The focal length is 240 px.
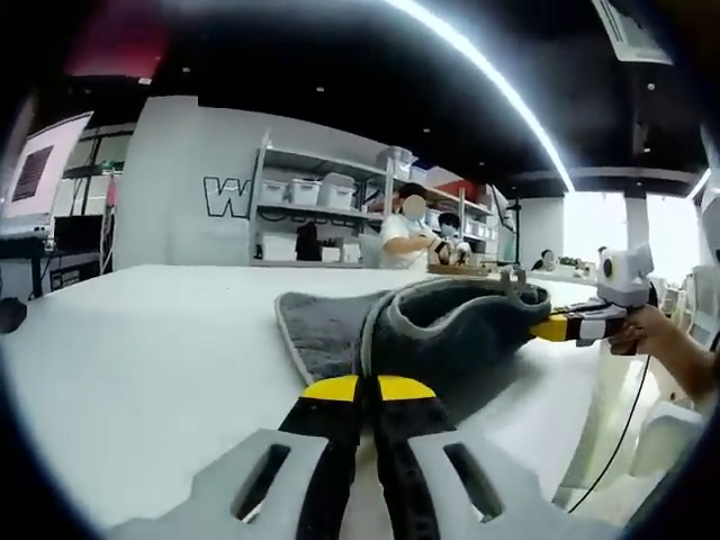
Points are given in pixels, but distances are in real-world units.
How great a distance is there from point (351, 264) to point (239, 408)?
2.62 metres

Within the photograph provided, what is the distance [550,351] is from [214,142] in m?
3.19

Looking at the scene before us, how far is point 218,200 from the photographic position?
2279mm

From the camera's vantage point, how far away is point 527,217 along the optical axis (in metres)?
4.63

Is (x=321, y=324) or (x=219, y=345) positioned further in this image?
(x=321, y=324)

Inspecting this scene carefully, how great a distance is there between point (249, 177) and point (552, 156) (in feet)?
14.59

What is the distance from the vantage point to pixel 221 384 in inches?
5.65

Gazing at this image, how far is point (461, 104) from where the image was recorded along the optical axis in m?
2.35

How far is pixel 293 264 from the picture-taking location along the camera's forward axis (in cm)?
231.9

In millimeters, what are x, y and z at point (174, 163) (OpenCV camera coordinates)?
(-2120, -1189, 1840)

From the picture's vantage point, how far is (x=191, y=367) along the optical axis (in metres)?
0.15

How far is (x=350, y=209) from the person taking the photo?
2.55m

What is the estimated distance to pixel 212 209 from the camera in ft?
7.37

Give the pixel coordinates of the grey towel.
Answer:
(450, 332)

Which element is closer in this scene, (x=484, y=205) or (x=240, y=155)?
(x=240, y=155)

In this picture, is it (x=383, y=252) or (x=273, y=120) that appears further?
(x=273, y=120)

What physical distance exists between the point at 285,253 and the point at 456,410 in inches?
97.26

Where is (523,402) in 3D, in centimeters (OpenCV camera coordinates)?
(12.5, 10.3, 13.5)

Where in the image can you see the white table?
(135, 371)
